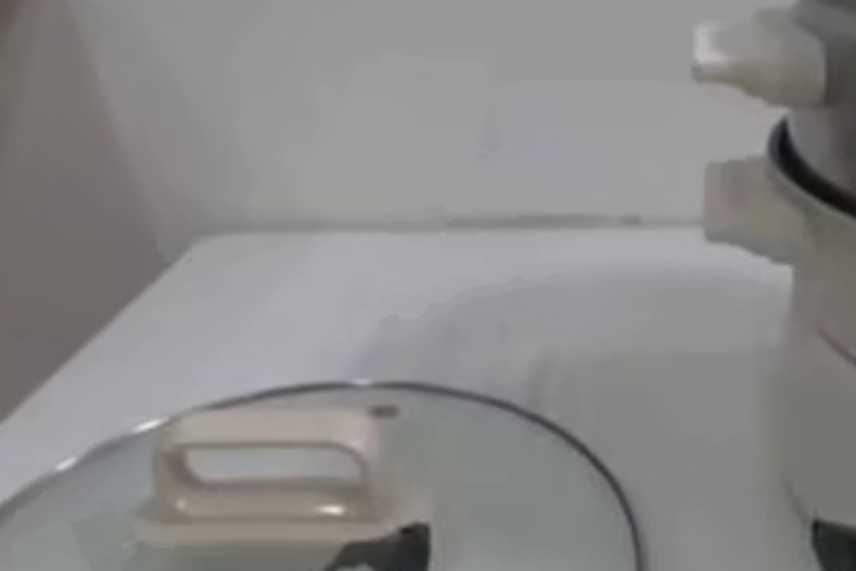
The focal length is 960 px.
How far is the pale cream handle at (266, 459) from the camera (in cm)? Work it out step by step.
True size ≈ 4.5 cm
Edges: (266, 409), (266, 520)
Size in pixels = 520 - 409 = 111 px
Depth = focal length · true size / size in pixels = 960 · 4.5 / 111 = 38.9 cm
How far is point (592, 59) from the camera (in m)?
0.708
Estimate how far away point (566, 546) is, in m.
0.411
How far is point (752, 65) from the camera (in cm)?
33.8
